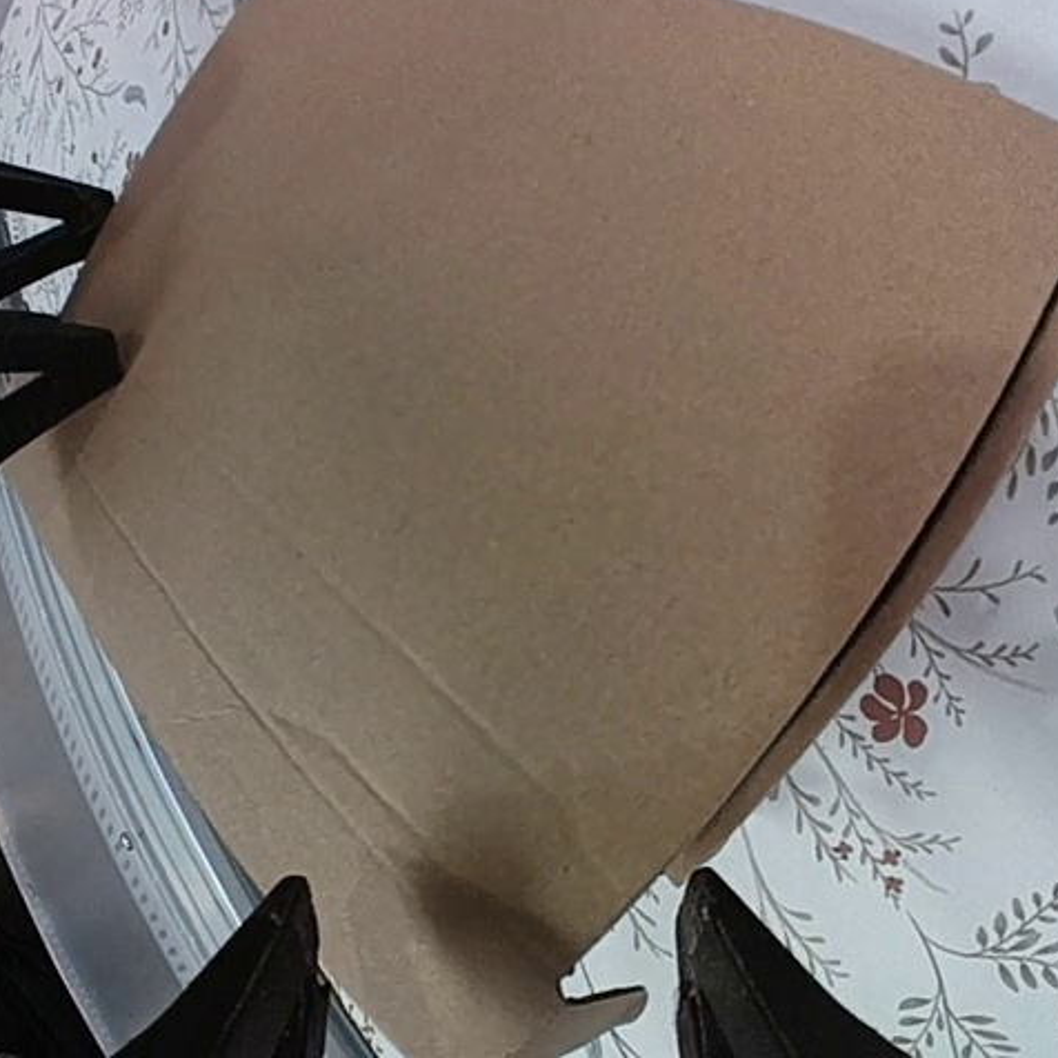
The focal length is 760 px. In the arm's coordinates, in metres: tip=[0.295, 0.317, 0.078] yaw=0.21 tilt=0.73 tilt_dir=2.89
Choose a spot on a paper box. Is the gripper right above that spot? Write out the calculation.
Paper box: pixel (596, 345)
Spot straight below the gripper: (497, 910)
Error right in the picture ≈ 0.008 m
Error up in the picture ≈ 0.074 m
Picture right, in the arm's axes = (cos(yaw), sin(yaw)) = (cos(0.21), sin(0.21)) = (0.978, 0.208)
Picture up, in the arm's axes = (-sin(yaw), cos(yaw)) = (-0.208, 0.978)
Move = error right · picture right + error up · picture up = 0.008 · (0.978, 0.208) + 0.074 · (-0.208, 0.978) = (-0.008, 0.074) m
Goal = tip + move = (0.295, 0.317) + (-0.008, 0.074) = (0.287, 0.391) m
Length of the move = √((-0.008)² + 0.074²) = 0.074 m
Lined up (within 0.02 m)? 0.074 ≥ 0.02, so no
